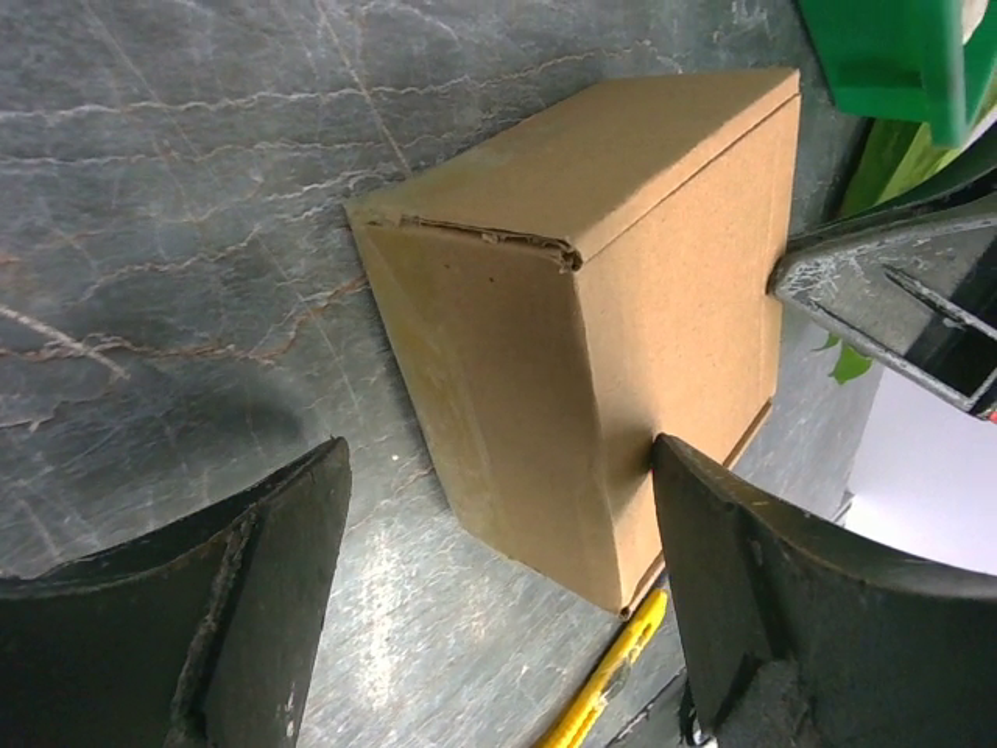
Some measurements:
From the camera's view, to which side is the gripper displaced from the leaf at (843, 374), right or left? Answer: Left.
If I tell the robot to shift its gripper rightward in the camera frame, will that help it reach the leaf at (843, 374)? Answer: Yes.
